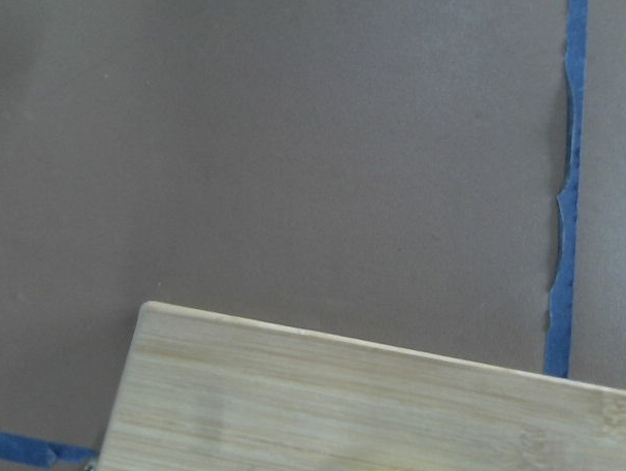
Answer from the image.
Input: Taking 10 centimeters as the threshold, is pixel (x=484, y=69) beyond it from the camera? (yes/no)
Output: Yes
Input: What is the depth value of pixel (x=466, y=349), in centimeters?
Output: Around 20 centimeters.
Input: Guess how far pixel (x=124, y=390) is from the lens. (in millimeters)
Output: 181 millimeters from the camera.
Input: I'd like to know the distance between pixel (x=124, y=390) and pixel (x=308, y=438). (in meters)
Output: My estimate is 0.07 meters.
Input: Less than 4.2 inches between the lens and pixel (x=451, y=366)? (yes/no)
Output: No
